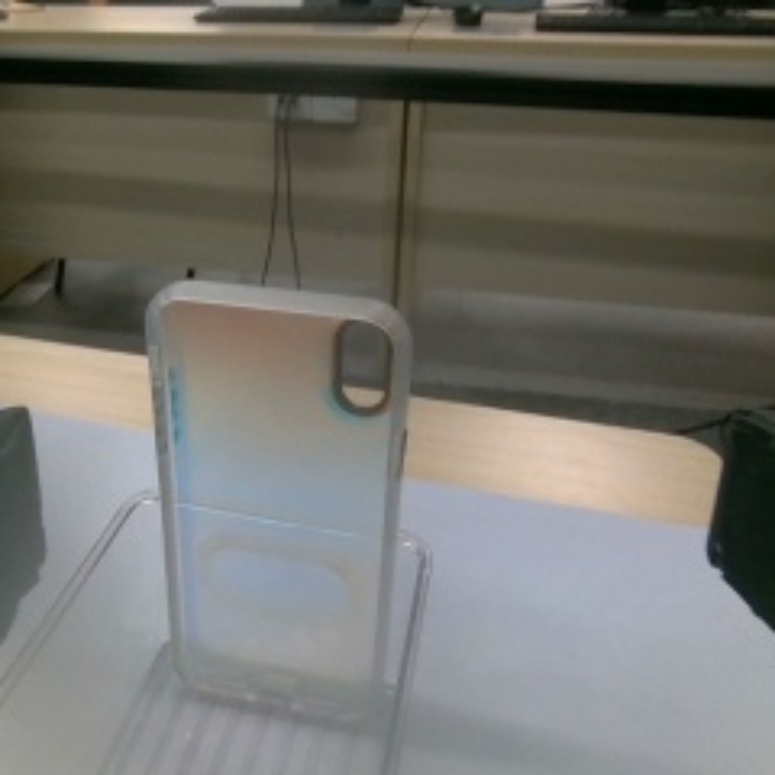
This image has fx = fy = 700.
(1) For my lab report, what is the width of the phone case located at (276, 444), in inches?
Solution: 2.9
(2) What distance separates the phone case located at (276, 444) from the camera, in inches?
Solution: 8.1
